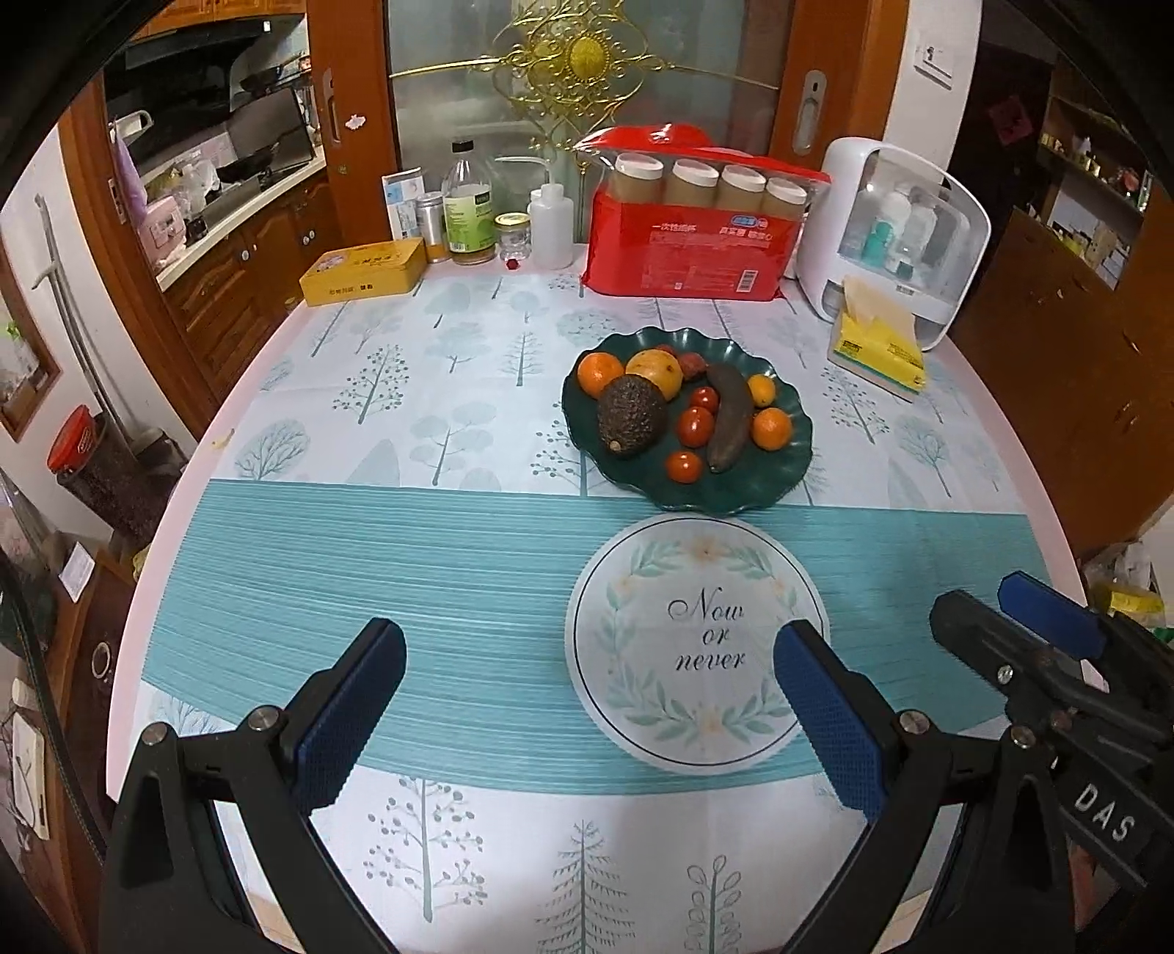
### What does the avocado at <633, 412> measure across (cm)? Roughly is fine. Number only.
6

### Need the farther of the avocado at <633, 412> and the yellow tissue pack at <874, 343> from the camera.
yellow tissue pack

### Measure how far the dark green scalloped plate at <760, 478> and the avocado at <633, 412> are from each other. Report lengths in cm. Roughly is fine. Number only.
13

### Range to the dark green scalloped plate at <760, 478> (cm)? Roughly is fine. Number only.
38

